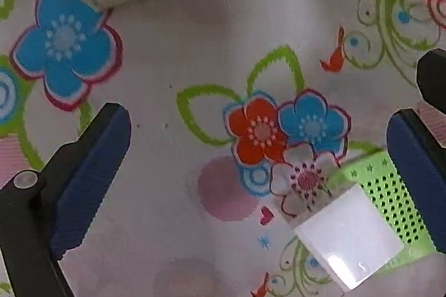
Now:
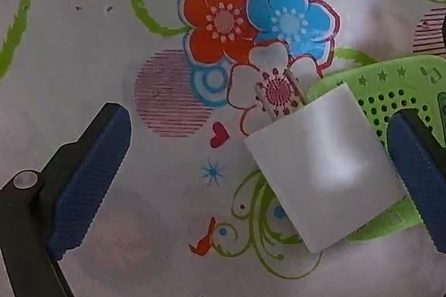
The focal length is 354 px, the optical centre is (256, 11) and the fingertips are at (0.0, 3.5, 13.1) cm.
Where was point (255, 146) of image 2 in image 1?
[293, 220]
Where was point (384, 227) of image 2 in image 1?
[397, 263]
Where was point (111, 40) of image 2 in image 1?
[172, 152]
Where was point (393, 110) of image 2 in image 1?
[393, 185]
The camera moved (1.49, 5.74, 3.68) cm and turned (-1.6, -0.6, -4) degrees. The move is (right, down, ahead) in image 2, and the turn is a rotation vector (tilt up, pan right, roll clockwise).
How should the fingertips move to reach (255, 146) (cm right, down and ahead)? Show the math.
Match in image 1: (293, 220)
Lens distortion: too large to triangulate
Depth ~ 10.4 cm
Right of the camera ~ 0.0 cm
Down from the camera ~ 4.2 cm
Offset = (right, down, depth) - fingertips = (0.0, 4.2, 10.4) - (0.0, 3.5, 13.1) = (0.0, 0.7, -2.7) cm
Between the fingers? maybe
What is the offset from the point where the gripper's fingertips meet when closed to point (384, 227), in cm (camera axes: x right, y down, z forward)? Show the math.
Match in image 1: (397, 263)
Lens distortion: too large to triangulate
Depth ~ 11.4 cm
Right of the camera ~ 5.1 cm
Down from the camera ~ 8.6 cm
Offset = (right, down, depth) - fingertips = (5.1, 8.6, 11.4) - (0.0, 3.5, 13.1) = (5.1, 5.1, -1.7) cm
Between the fingers? no
